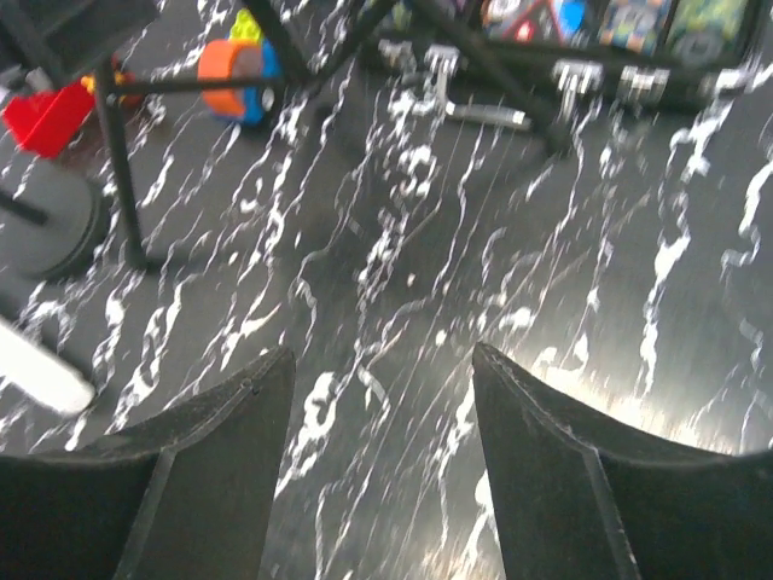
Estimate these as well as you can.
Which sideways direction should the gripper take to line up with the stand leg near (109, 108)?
Left.
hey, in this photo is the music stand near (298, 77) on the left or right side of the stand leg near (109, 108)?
Right.
